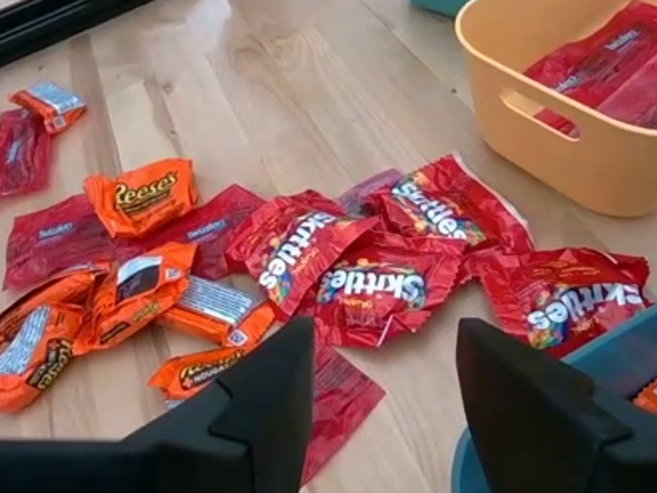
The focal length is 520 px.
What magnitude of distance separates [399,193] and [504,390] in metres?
0.228

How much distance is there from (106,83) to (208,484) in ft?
1.592

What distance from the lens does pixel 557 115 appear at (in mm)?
283

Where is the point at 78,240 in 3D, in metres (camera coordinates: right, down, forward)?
(-0.165, -0.004, 0.345)

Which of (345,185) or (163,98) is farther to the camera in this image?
(163,98)

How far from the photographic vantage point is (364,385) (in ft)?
0.837

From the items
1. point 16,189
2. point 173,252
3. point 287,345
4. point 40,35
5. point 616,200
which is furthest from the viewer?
point 40,35

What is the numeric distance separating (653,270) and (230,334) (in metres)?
0.218

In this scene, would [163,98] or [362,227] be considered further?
[163,98]

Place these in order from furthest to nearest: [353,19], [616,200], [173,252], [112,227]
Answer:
[353,19]
[112,227]
[173,252]
[616,200]

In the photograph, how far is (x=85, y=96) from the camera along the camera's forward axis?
456 millimetres

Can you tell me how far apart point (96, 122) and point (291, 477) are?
0.420 m

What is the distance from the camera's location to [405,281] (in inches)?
10.37

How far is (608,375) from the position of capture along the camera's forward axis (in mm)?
185

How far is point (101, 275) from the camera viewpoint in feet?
1.020

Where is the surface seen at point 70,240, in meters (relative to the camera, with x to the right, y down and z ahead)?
(-0.170, -0.004, 0.346)

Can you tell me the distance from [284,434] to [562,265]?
0.732 feet

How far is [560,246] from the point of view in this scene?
0.275 m

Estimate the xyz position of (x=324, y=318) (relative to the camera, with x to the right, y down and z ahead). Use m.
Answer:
(-0.002, 0.037, 0.271)

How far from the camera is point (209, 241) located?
320mm

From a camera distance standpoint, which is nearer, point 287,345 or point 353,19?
point 287,345

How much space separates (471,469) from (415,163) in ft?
0.684

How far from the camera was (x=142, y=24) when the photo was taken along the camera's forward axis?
0.505 metres
